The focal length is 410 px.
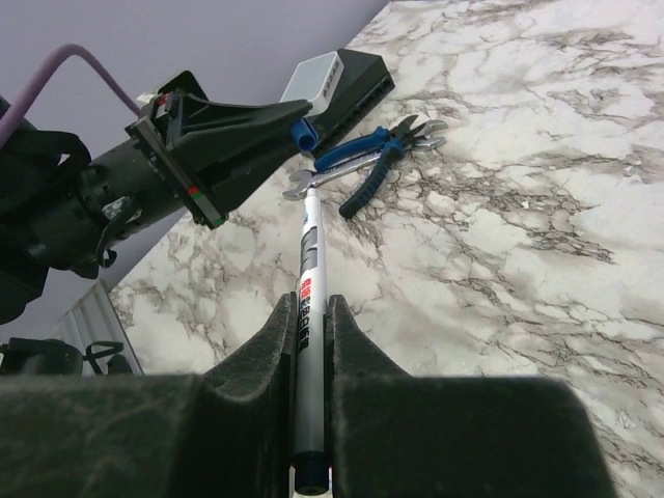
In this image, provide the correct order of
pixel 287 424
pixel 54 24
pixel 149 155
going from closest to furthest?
pixel 287 424 → pixel 149 155 → pixel 54 24

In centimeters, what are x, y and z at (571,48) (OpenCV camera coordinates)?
(27.0, -23.4, 46.0)

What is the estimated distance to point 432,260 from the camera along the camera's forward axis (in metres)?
0.392

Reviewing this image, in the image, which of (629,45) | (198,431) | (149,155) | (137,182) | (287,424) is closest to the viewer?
(198,431)

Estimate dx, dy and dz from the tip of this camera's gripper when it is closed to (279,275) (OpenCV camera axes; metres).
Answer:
(-0.060, 0.008, 0.331)

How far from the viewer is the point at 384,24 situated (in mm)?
702

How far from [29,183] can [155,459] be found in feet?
0.903

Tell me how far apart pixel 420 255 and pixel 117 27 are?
51.3 cm

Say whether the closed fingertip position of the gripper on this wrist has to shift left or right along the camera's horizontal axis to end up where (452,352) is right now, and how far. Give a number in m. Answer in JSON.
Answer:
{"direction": "right", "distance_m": 0.103}

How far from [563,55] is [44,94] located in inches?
25.60

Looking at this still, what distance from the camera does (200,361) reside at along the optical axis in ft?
1.526

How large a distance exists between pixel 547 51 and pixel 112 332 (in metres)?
0.676

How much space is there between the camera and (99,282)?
2.199ft

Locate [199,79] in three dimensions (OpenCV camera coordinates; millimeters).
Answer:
(-214, -273, 638)

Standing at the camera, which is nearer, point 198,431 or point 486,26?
point 198,431

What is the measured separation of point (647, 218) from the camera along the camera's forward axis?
0.319m

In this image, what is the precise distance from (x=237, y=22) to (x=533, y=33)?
0.436m

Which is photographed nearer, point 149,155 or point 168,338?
point 149,155

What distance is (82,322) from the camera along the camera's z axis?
62.7 cm

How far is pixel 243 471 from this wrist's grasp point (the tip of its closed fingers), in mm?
94

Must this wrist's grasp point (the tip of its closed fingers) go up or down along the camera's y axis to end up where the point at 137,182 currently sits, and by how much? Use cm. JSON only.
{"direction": "up", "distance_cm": 6.4}

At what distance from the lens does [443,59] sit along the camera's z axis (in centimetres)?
56.3

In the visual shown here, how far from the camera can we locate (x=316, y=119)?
1.750 feet

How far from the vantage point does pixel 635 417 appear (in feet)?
0.840

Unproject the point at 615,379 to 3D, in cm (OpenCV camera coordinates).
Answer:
(19.0, 8.6, 27.2)

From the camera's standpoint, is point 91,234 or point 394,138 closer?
point 91,234

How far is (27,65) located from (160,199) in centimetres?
41.6
